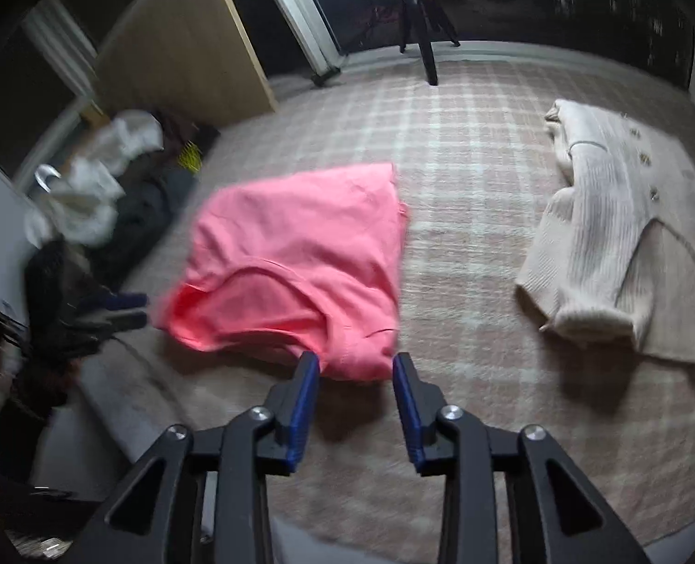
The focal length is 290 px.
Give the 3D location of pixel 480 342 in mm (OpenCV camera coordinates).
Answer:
(114, 52, 224)

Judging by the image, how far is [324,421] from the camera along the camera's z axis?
0.239 metres

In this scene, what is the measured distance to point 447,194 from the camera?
29.9 centimetres

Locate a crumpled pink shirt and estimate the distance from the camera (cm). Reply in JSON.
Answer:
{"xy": [299, 260], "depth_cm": 29.2}

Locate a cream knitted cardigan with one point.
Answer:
(599, 236)

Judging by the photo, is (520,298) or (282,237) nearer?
(520,298)

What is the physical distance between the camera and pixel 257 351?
27.6 centimetres

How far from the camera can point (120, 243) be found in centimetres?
40.8

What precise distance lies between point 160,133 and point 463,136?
2.081 feet

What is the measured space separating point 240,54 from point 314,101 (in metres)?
0.193

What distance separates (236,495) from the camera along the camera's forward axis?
4.8 centimetres

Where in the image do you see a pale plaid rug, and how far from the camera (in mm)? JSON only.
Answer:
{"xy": [470, 172], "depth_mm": 303}

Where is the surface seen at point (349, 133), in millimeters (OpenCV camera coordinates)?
(2, -237, 410)

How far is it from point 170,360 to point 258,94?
51.7 centimetres

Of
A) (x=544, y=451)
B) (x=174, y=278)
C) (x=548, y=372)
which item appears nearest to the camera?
(x=544, y=451)

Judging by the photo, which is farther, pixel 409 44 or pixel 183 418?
pixel 409 44

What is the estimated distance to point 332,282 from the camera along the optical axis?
0.264 m

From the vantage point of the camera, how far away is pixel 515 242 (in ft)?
0.814

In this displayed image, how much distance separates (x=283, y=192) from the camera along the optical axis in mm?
336

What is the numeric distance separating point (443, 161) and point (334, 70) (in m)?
0.408
